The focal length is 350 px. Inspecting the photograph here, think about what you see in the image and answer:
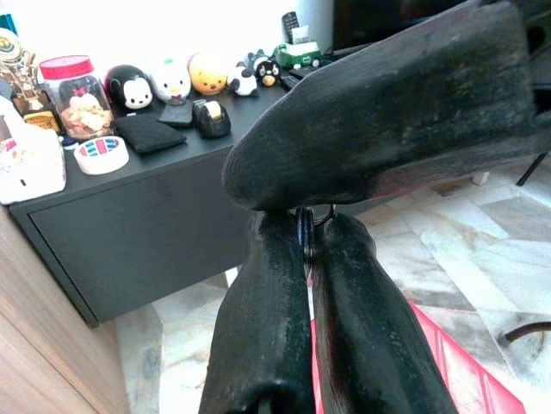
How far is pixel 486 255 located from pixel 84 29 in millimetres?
1372

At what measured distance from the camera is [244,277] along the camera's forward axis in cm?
6.8

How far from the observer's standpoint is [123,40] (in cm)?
90.2

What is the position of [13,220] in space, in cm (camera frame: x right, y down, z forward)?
(-45.7, 2.6, 59.6)

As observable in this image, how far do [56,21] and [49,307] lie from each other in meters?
0.661

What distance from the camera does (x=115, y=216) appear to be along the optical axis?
67.9 cm

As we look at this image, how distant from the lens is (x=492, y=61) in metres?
0.072

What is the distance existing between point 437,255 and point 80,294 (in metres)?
1.069

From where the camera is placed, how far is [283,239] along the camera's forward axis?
7.5 cm

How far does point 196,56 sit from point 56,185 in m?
0.529

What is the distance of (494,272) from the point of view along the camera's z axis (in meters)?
1.119

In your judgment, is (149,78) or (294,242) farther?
(149,78)

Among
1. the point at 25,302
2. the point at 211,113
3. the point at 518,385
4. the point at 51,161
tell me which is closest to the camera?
the point at 25,302

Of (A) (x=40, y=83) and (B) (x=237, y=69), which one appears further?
(B) (x=237, y=69)

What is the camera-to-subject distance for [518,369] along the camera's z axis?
872mm

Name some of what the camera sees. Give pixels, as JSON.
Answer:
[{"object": "key ring", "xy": [305, 233]}]

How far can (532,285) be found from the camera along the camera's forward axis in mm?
1071

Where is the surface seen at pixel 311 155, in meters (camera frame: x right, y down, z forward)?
(0.006, -0.010, 0.069)
